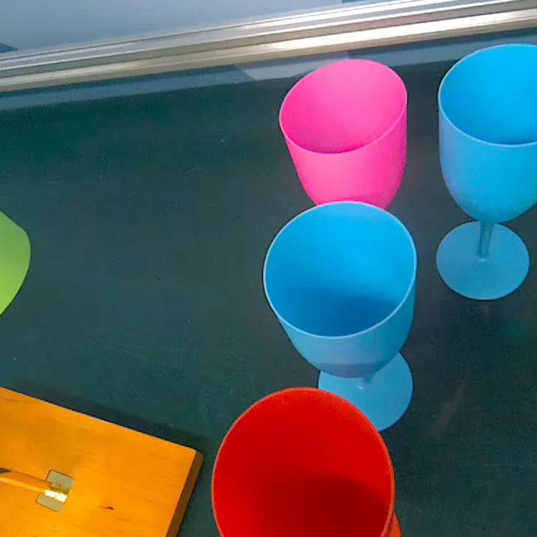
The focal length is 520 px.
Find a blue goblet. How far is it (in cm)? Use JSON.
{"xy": [511, 94], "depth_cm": 35.1}
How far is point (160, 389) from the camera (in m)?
0.461
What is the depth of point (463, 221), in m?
0.473
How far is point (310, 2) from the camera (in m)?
0.565
